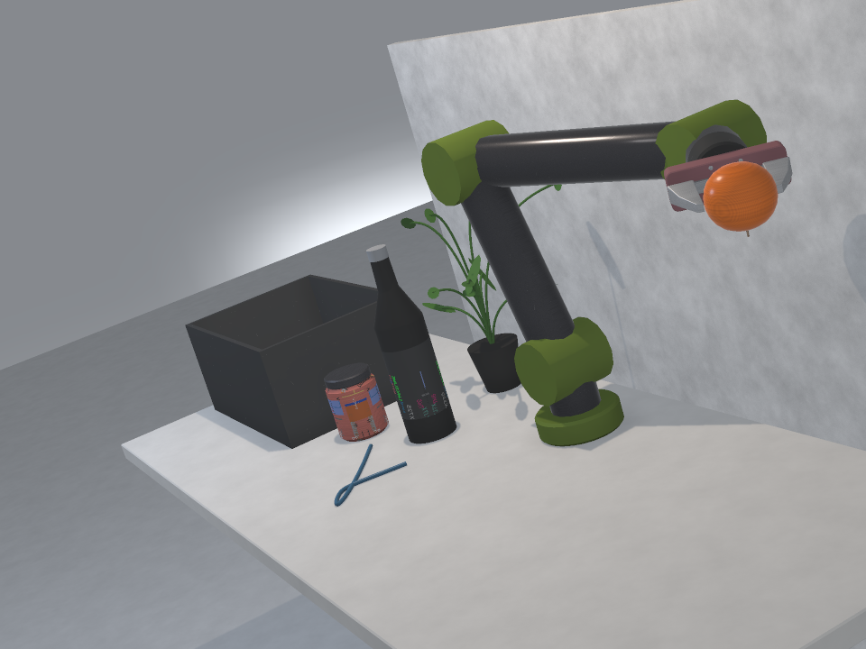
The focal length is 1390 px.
What's the distance to the bottle at pixel (x=409, y=356) from the camera position? No need to be exact. Spell it out.
Answer:
Seven feet
what is distance of the jar at pixel (x=355, y=402) to the camera
No need to be exact. Spell it out.
Answer:
Seven feet
Which of point (x=195, y=393) and point (x=542, y=378) is the camera farther from?
Answer:
Point (x=195, y=393)
